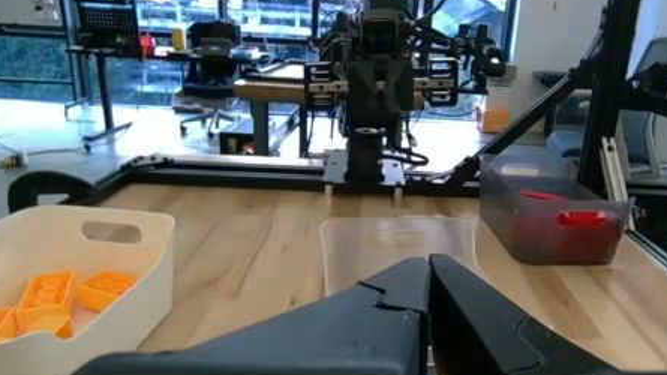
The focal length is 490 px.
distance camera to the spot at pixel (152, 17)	172.5in
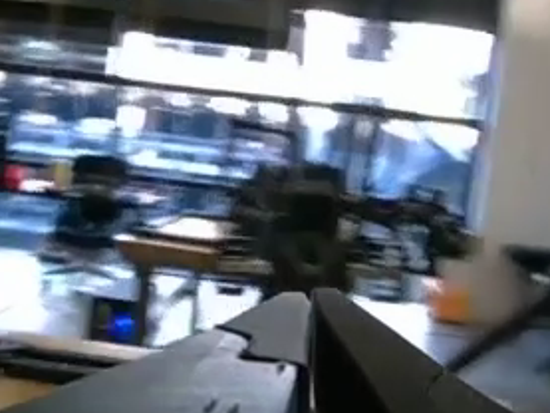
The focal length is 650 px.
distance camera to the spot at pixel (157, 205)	162.2in
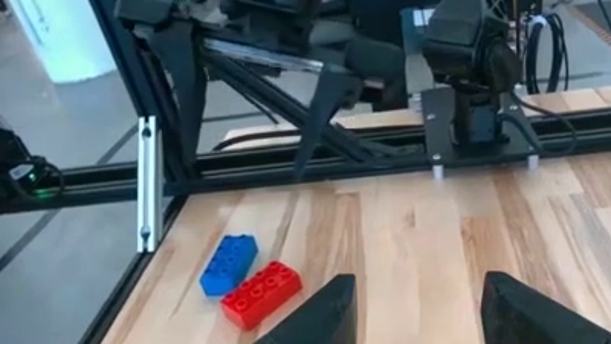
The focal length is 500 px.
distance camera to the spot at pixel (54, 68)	159.6in
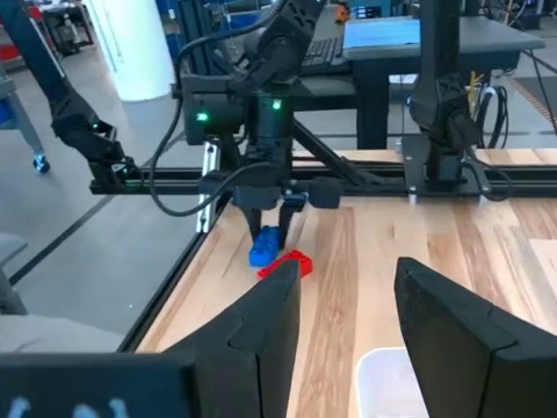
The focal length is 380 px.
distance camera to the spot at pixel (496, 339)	2.3in
